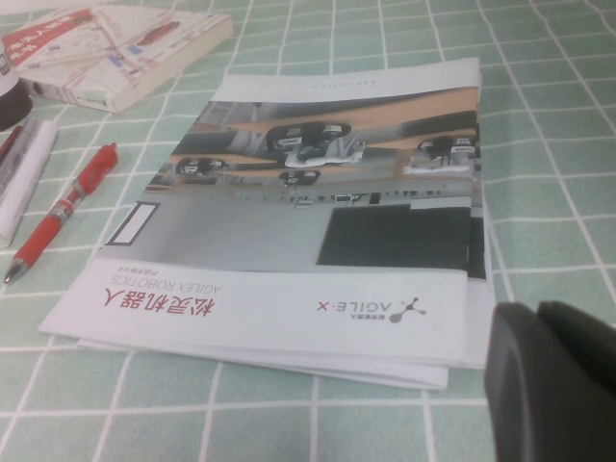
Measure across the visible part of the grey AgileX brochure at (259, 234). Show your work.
True size ≈ 21.9 cm
Edges: (105, 244), (483, 221)
Size in the image = √((483 - 105)² + (244 - 221)²) = 379 px
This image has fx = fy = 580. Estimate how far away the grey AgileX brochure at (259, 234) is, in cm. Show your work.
Distance from the camera = focal length × true size / size in the image = 580 × 21.9 / 379 = 33.5 cm
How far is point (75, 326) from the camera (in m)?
0.304
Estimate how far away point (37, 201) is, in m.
0.417
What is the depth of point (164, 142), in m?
0.460
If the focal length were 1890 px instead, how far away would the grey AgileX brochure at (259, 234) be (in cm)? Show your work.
Distance from the camera = focal length × true size / size in the image = 1890 × 21.9 / 379 = 109.2 cm
